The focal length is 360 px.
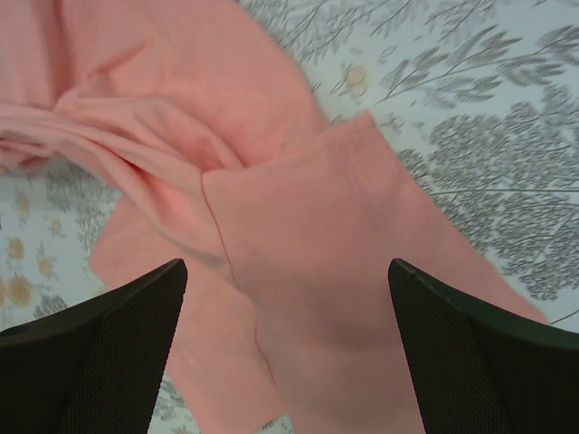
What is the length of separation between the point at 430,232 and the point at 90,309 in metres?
0.167

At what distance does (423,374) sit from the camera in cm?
10.9

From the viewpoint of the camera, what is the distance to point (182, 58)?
0.799 feet

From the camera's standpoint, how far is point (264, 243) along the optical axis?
217mm

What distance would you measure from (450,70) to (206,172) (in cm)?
15.2

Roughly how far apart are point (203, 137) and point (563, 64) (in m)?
0.203

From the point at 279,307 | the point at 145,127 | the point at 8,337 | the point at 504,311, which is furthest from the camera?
the point at 145,127

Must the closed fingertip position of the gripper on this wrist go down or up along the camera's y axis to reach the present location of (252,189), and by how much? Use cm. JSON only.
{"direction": "up", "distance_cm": 3.8}

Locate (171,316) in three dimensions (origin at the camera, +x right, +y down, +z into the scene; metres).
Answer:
(-0.043, 0.035, 0.130)

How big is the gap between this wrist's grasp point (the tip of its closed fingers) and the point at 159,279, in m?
0.052

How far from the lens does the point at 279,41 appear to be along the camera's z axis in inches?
8.63

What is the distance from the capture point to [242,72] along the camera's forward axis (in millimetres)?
229

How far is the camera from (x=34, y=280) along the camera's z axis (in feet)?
1.033

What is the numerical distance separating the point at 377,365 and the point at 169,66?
0.241 metres

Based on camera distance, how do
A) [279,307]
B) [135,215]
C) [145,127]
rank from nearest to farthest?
[279,307] → [145,127] → [135,215]

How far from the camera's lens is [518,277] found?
186mm

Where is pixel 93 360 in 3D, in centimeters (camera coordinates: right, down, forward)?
(-4.4, 3.1, 7.9)

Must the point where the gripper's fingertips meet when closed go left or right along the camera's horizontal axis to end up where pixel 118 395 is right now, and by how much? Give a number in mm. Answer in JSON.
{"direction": "left", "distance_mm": 43}

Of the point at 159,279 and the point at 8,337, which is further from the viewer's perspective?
the point at 159,279

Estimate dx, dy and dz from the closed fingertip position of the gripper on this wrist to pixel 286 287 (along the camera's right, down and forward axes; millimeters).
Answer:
(-1, 21, 66)

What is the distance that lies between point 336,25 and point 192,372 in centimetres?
25.5

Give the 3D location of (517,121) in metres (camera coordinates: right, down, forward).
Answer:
(0.116, -0.051, 0.180)

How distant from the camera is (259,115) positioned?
228 millimetres

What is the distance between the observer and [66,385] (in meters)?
0.070

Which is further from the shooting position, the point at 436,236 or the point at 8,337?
the point at 436,236

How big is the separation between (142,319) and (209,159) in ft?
0.495

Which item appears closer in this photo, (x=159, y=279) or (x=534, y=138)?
(x=159, y=279)
